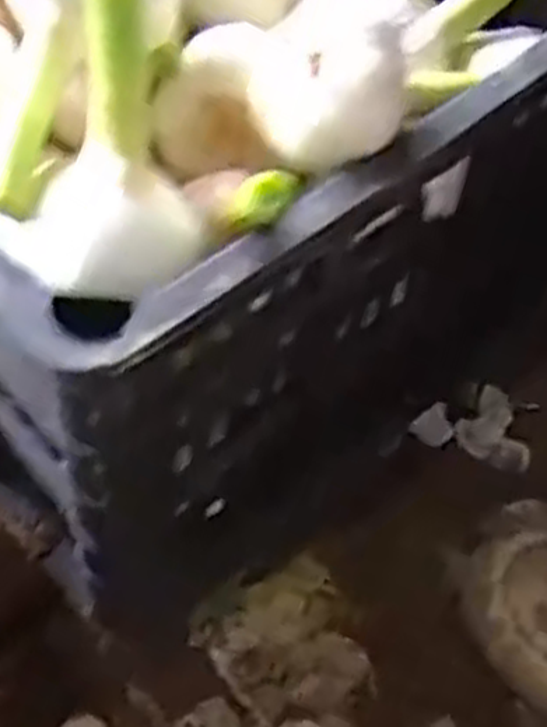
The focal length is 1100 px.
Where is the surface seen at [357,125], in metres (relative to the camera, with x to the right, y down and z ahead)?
(0.025, -0.072, 0.327)

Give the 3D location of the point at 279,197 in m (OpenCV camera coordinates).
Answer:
(0.001, -0.045, 0.294)

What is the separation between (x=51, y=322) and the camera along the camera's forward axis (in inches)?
11.70

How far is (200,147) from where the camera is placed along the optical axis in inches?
15.09

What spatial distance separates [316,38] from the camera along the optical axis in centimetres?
33.3

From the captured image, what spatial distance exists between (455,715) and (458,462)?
6.21 inches

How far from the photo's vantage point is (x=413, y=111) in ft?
1.201

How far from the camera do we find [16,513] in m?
0.503

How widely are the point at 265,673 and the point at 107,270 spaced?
1.098 feet

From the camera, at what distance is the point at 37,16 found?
0.344m

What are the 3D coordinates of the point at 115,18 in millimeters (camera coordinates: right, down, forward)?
(-45, -98, 308)

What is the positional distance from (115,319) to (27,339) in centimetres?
2.5

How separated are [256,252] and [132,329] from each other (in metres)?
0.044

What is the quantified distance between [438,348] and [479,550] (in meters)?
0.139

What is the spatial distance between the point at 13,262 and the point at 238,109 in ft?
0.342

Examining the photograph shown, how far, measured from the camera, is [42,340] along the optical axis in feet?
0.962

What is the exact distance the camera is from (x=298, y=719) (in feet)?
1.898

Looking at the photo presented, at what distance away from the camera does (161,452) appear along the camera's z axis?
0.391 meters
